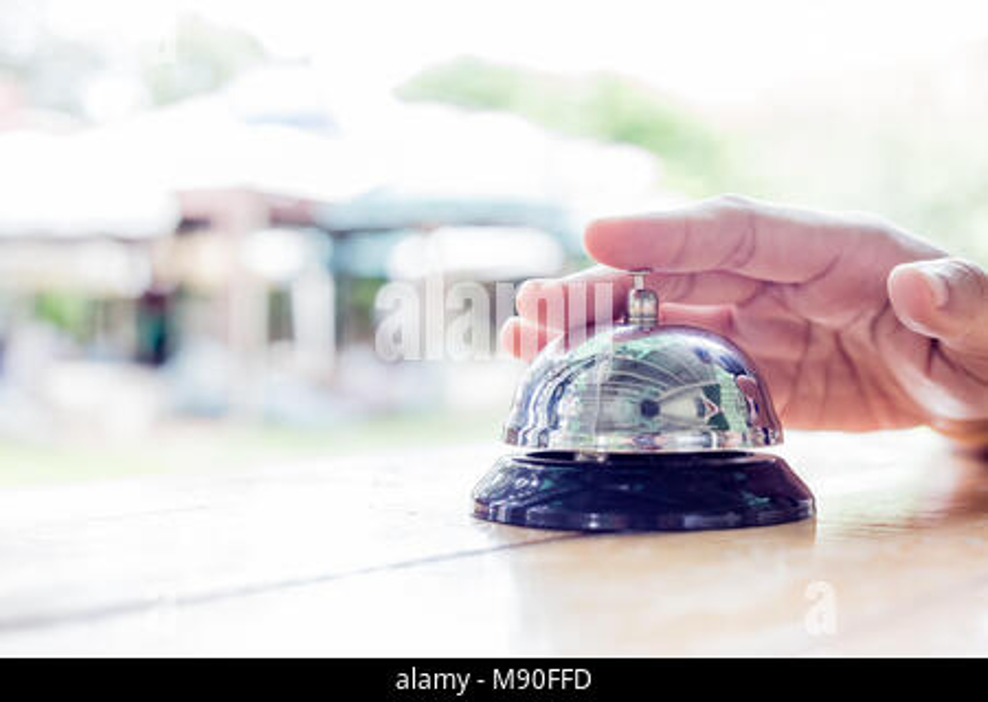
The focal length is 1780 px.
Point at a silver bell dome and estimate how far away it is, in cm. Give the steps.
Location: (642, 391)
Edge pixels: (517, 393), (767, 391)
Apparent size = sqrt((767 - 517)**2 + (393 - 391)**2) = 250 px
Physical size ~ 6.3 cm
Depth = focal length * physical size / apparent size = 1780 * 6.3 / 250 = 44.9 cm
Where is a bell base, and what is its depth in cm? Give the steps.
Location: (642, 492)
Edge pixels: (475, 492), (809, 492)
Apparent size = 809 - 475 = 334 px
Physical size ~ 8.2 cm
Depth = focal length * physical size / apparent size = 1780 * 8.2 / 334 = 43.7 cm
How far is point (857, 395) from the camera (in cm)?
62.5
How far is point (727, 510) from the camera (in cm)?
43.3
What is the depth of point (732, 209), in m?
0.537
